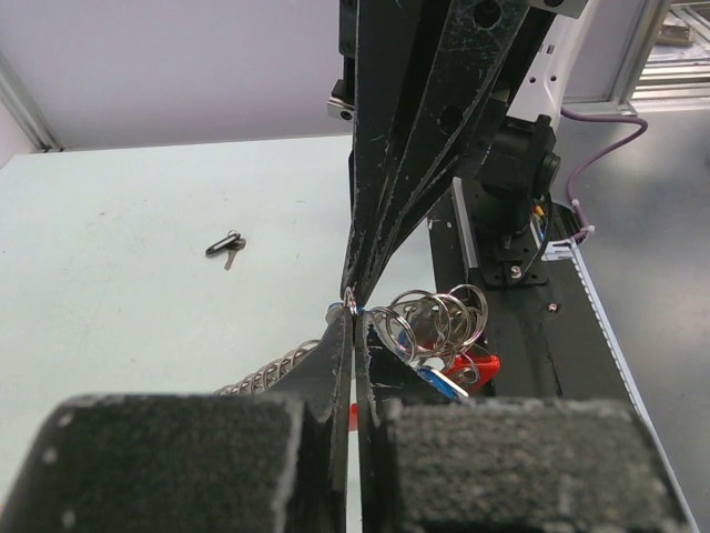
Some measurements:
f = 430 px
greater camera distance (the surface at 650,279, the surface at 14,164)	The surface at 14,164.
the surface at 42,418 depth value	0.415 m.
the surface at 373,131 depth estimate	0.157 m.
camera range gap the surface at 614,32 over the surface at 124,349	0.196 m.
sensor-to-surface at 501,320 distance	0.450 m.
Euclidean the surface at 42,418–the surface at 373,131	0.449 m.
